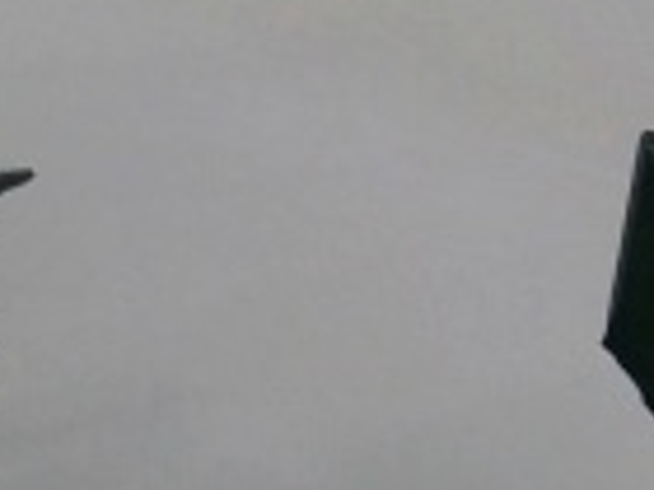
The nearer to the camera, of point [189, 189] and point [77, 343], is point [77, 343].
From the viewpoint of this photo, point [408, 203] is 21.3 centimeters away.
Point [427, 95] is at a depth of 24.3 centimeters.
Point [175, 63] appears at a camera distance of 23.8 centimeters.
